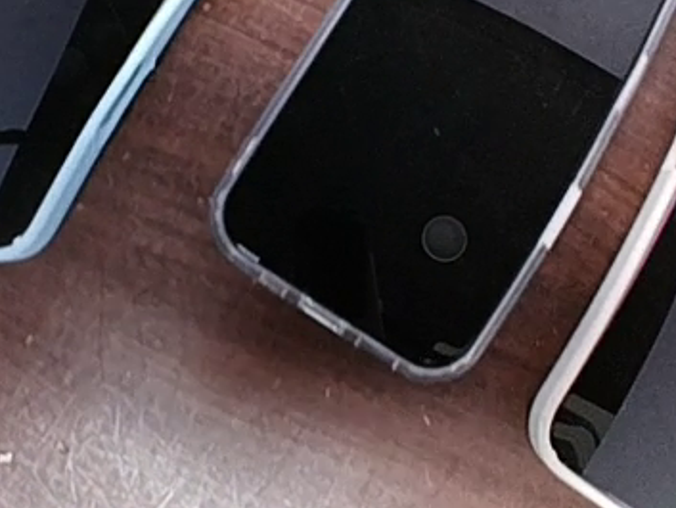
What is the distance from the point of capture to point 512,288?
6.08 inches

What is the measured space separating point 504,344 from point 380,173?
0.178 ft

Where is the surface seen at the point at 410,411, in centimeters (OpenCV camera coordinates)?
(1.9, 4.0, 16.3)

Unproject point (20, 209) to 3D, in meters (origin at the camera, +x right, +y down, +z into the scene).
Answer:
(-0.080, -0.012, 0.150)

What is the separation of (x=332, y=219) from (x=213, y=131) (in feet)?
0.13

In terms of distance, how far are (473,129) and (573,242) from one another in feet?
0.13

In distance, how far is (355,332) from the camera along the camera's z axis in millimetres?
154

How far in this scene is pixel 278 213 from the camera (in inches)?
6.04

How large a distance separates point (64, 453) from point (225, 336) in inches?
2.22

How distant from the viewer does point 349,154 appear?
0.506ft

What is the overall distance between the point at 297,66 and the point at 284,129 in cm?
1.6

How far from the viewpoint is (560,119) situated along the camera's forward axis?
0.15 meters

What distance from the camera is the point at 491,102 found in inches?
6.09

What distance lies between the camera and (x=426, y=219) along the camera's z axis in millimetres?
154

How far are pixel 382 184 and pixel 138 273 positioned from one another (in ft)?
0.21

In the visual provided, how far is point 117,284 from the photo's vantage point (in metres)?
0.16

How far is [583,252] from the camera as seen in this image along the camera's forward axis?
164 millimetres

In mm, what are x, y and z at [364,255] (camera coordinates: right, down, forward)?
(6, 0, 154)
